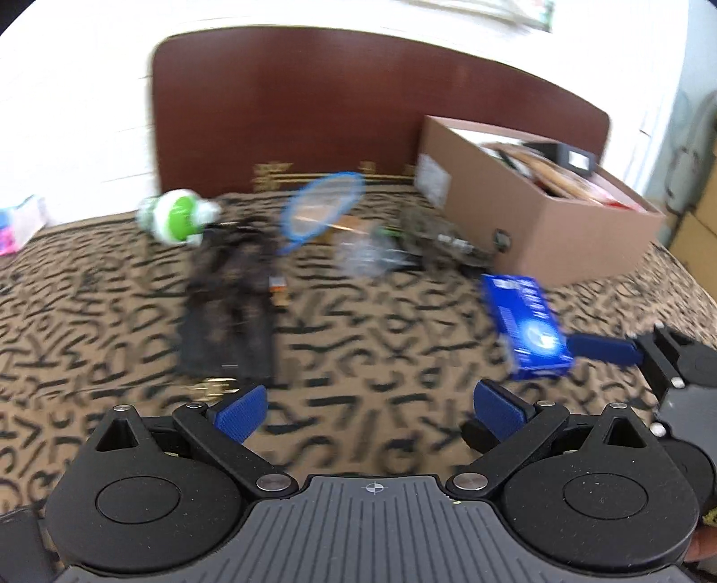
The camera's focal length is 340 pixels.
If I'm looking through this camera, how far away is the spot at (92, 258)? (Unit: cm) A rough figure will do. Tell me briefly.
It's 28 cm away.
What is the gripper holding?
Nothing
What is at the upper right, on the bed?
It is an open brown cardboard box with various items inside.
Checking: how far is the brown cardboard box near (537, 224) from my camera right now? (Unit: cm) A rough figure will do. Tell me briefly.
About 27 cm from the camera.
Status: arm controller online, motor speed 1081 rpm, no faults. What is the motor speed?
1081 rpm
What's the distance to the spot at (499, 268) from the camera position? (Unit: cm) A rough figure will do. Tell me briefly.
Close to 34 cm.
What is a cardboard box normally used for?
Storing or carrying things
